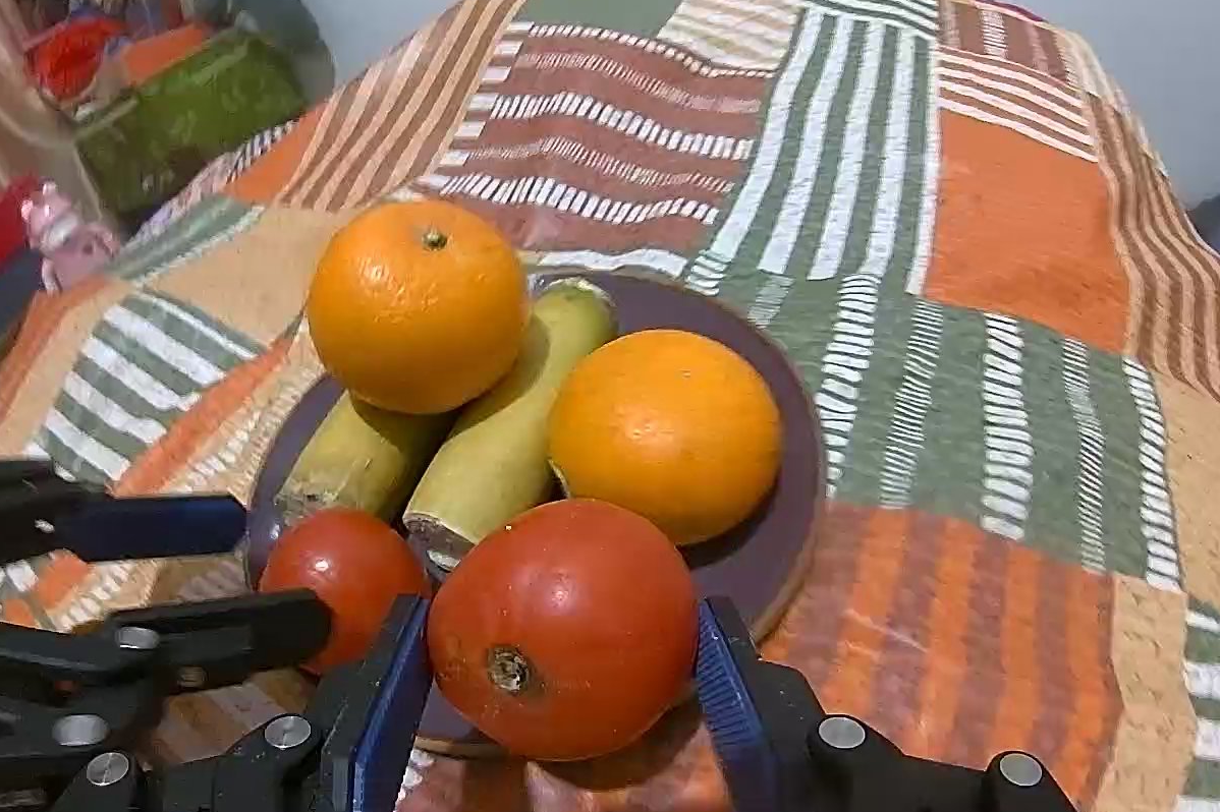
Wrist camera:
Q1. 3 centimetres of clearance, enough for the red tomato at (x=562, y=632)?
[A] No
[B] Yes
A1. [A] No

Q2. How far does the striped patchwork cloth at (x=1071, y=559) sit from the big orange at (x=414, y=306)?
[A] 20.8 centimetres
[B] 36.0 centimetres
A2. [A] 20.8 centimetres

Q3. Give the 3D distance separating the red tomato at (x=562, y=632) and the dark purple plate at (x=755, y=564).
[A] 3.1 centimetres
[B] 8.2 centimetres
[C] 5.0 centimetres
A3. [B] 8.2 centimetres

